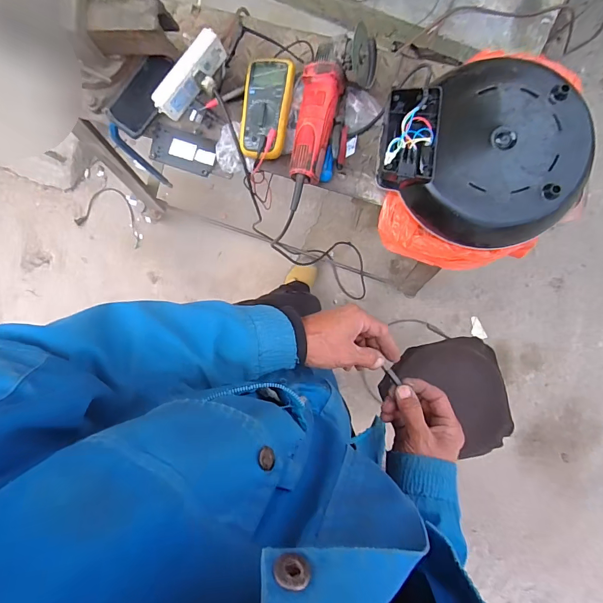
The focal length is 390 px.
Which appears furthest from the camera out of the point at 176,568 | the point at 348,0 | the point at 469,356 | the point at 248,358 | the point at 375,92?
the point at 348,0

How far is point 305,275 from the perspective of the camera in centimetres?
136.4

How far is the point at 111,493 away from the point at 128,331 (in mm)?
217

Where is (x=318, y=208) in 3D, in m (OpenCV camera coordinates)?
(0.061, -0.340, 1.408)

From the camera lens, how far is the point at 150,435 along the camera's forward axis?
20.6 cm

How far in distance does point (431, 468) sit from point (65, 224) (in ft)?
5.307

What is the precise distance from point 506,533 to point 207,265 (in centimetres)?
148.7

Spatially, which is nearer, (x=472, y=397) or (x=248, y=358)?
(x=248, y=358)

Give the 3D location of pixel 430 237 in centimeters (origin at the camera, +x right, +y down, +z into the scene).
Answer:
(22.9, -11.5, 69.6)

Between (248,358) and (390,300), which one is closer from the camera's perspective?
(248,358)

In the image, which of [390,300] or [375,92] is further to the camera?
[390,300]

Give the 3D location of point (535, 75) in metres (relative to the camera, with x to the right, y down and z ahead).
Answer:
(0.368, -0.357, 0.616)

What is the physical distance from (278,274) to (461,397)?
722mm

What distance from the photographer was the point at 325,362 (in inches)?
16.75

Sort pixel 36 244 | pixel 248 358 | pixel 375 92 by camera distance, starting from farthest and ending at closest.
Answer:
pixel 36 244 > pixel 375 92 > pixel 248 358

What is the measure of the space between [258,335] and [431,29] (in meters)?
1.254

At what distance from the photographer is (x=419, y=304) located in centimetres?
138.1

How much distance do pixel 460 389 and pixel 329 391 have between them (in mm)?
735

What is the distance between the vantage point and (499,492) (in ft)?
4.804

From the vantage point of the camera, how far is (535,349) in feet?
4.589

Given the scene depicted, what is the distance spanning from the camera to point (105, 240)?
1.514 metres

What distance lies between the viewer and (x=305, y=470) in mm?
268

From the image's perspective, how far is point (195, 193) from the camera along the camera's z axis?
4.844 feet
